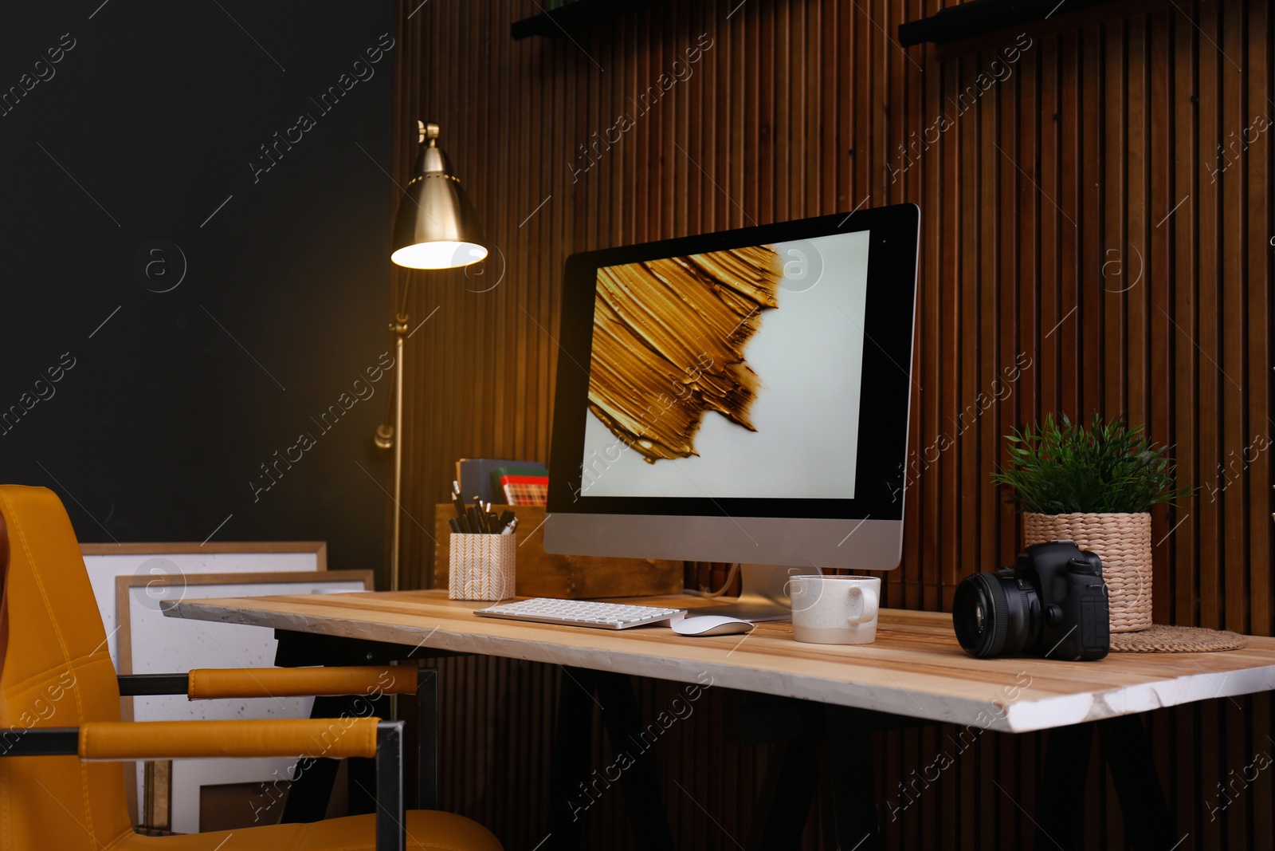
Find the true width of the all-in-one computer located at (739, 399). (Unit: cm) 65.7 cm.
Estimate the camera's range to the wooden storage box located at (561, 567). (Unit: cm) 240.3 cm.
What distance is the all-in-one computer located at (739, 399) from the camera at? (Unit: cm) 216.4 cm.
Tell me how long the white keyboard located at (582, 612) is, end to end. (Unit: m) 0.268 m.
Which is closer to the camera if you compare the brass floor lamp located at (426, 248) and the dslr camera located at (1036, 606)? The dslr camera.
